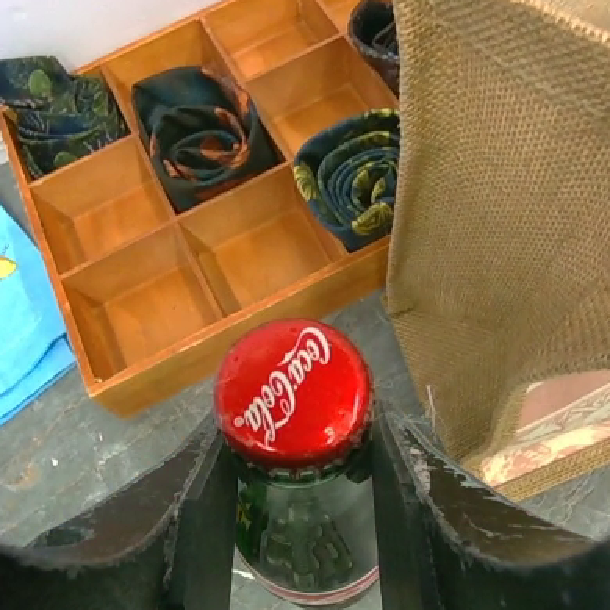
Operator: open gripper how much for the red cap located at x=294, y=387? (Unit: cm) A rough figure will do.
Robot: 3cm
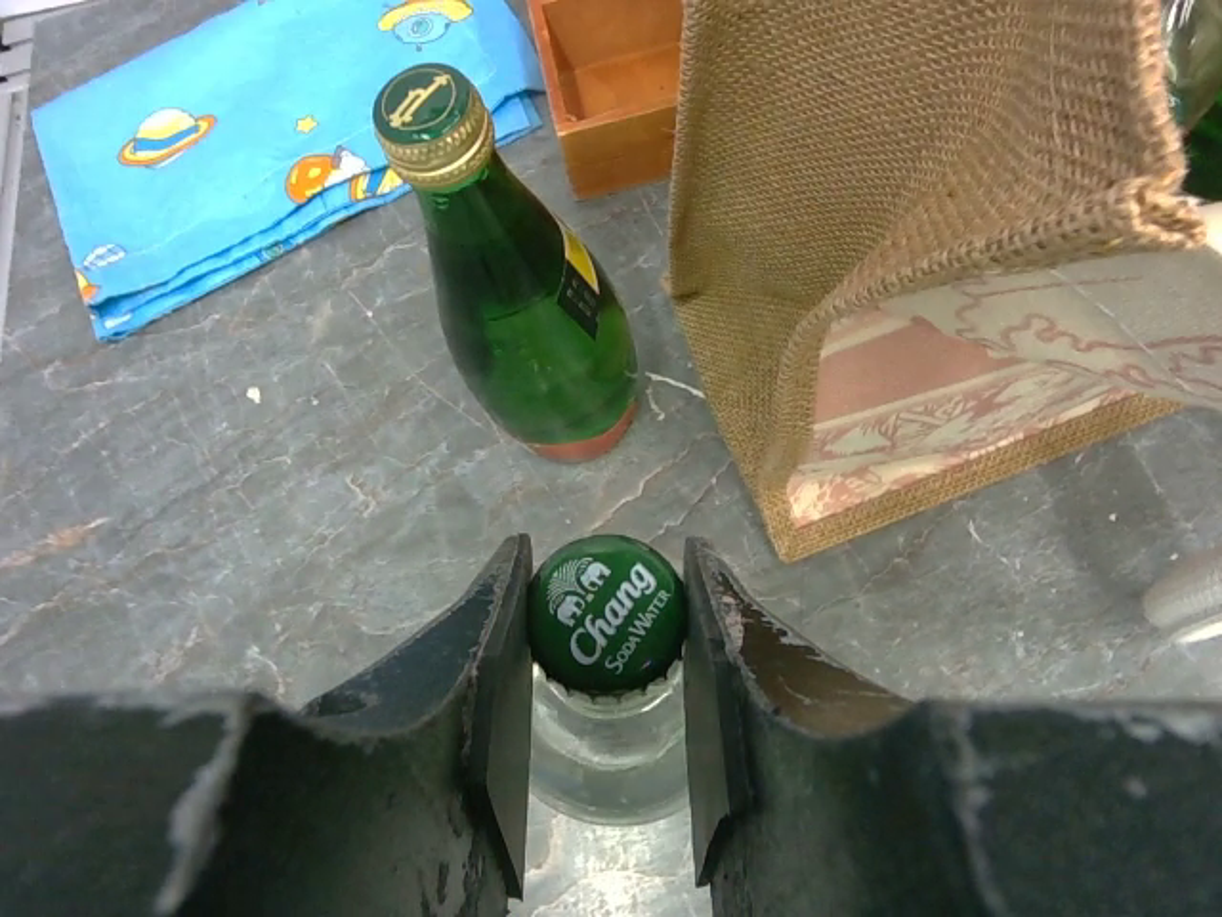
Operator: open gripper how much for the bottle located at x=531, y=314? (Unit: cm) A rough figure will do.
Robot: 5cm
